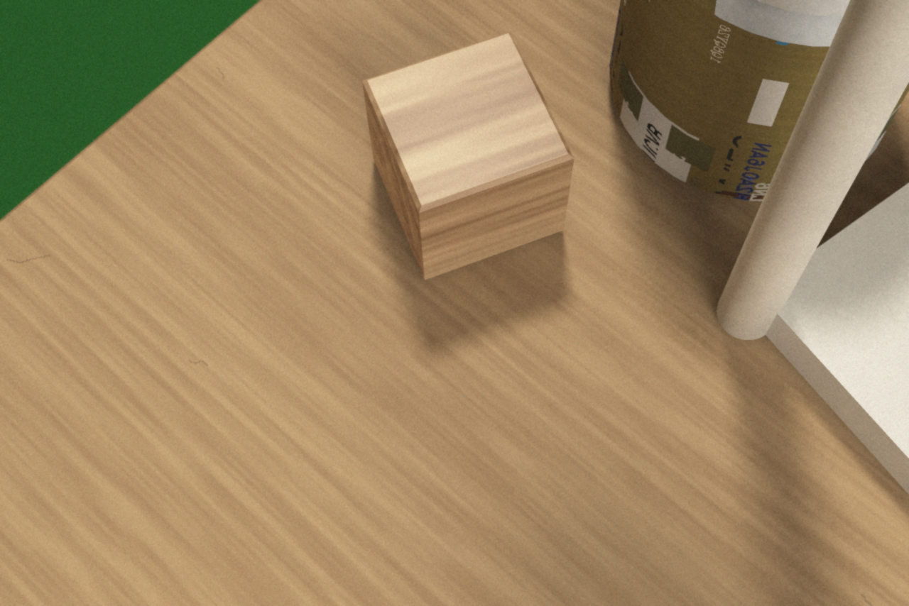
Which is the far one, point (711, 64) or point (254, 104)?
Point (254, 104)

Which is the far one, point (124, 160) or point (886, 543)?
Point (124, 160)

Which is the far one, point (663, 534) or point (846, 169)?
Point (663, 534)

